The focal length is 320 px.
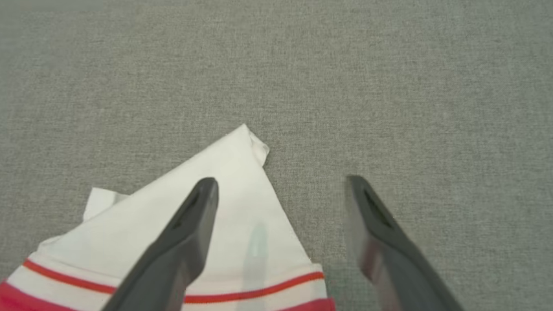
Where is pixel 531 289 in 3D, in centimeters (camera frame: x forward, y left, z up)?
(16.0, -13.0, -6.8)

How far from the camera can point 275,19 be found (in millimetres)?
231

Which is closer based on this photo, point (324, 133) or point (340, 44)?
point (324, 133)

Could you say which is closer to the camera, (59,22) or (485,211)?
(485,211)

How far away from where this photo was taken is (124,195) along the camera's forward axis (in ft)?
0.57

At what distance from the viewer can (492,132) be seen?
0.626ft

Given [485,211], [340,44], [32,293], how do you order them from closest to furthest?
[32,293], [485,211], [340,44]

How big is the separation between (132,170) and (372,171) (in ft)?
0.46

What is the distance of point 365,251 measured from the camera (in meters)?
0.09

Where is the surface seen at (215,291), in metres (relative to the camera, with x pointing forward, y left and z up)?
(0.152, 0.030, -0.067)

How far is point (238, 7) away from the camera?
0.24 metres

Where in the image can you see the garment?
(223, 214)

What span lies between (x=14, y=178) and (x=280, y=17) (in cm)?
20.6

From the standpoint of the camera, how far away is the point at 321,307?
136mm

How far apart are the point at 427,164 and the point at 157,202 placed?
0.492 ft

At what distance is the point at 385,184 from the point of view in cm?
18.0

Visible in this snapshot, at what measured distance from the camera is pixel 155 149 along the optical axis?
7.55 inches

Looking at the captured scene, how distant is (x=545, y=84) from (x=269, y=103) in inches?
6.99
